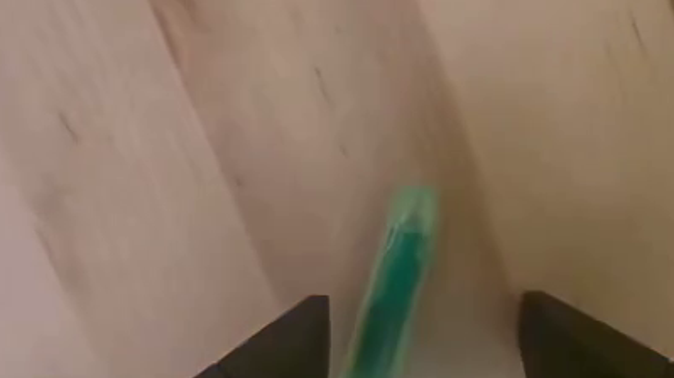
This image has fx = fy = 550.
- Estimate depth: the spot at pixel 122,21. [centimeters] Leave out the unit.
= 12.1
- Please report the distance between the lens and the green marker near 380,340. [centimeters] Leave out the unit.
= 11.4
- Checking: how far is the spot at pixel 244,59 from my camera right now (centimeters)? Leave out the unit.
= 11.6
